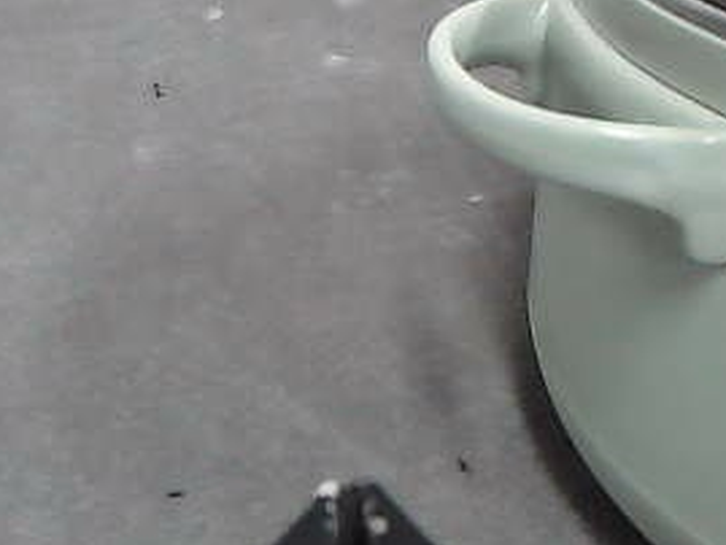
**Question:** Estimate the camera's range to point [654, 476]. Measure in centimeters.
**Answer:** 25.0 cm

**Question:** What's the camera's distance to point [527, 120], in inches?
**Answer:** 8.1 in

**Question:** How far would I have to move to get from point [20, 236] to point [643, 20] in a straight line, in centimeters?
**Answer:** 25.8 cm

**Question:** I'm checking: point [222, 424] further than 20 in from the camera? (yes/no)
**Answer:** no

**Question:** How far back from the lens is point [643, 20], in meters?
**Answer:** 0.217 m

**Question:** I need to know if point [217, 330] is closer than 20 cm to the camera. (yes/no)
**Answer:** no

